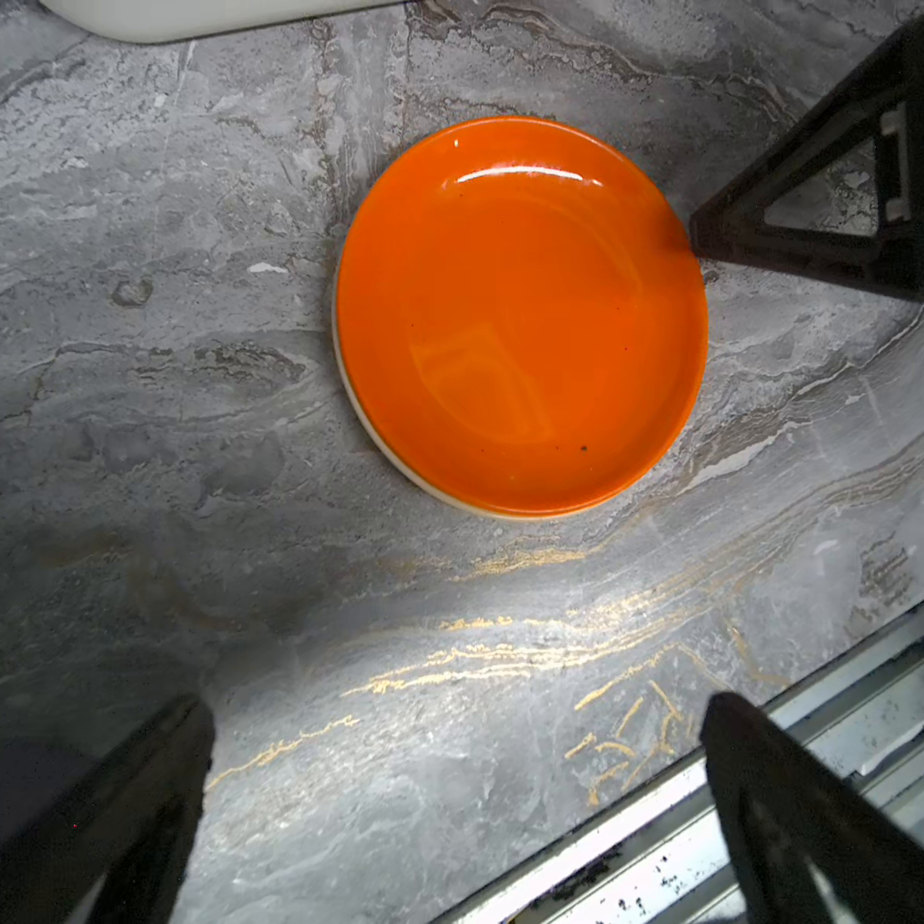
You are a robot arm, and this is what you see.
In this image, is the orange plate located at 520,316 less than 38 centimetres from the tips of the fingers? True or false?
True.
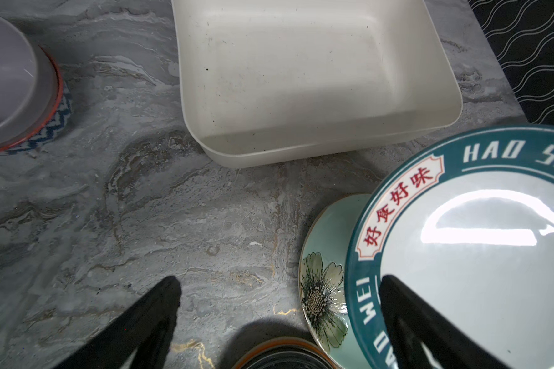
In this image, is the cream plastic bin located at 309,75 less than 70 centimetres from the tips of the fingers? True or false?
True.
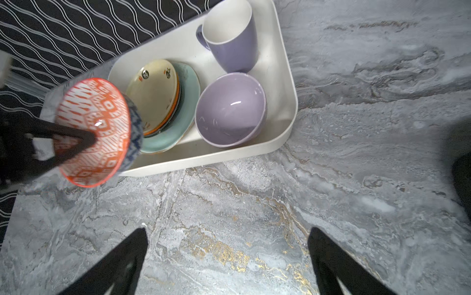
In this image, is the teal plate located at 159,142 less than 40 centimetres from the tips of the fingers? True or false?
True.
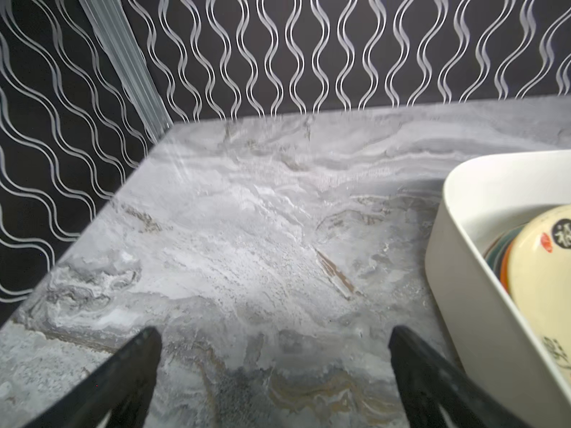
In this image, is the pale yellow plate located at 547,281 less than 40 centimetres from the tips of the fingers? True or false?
True.
